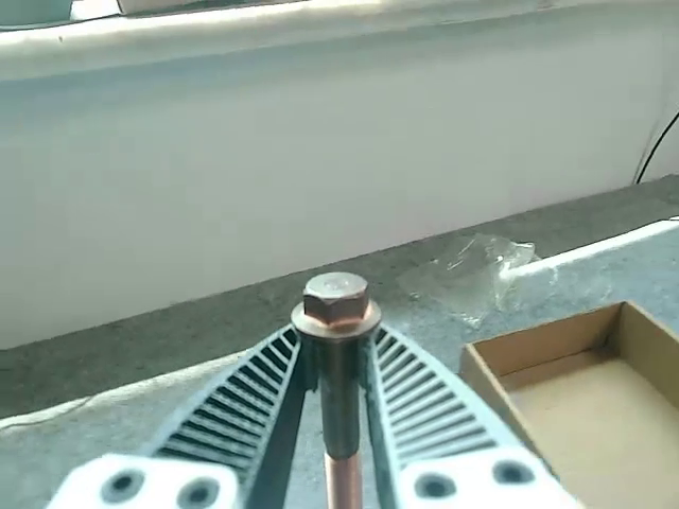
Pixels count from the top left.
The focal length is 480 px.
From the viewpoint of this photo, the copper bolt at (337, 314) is 11.7 centimetres away.
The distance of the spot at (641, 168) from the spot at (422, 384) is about 71.0 centimetres.
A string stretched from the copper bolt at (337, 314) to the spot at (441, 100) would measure 43.2 centimetres.
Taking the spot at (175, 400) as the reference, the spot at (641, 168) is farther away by 26.3 centimetres.
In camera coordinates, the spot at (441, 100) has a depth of 49.7 centimetres.
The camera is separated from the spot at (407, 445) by 8.5 centimetres.
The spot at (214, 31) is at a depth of 36.2 centimetres.
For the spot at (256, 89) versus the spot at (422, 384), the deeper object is the spot at (256, 89).
